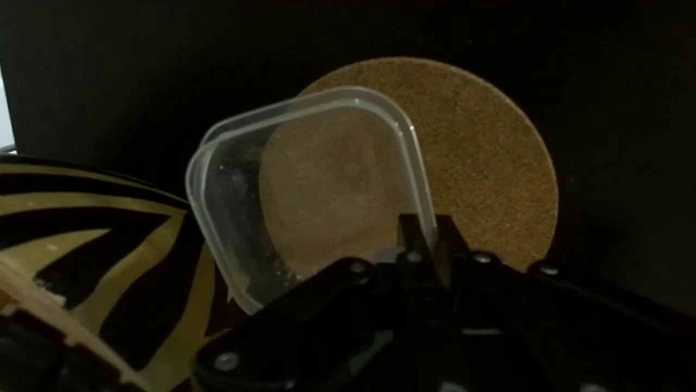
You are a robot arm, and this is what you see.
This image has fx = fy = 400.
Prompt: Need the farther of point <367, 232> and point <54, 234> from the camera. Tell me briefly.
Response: Point <367, 232> is further.

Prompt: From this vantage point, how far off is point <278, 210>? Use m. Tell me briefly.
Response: About 0.202 m.

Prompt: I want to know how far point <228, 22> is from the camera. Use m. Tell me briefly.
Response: About 0.228 m.

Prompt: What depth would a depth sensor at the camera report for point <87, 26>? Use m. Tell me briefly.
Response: 0.251 m from the camera.

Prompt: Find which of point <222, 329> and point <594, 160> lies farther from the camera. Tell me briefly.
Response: Point <594, 160> is further.

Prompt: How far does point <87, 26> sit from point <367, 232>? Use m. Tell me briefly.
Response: Approximately 0.221 m.

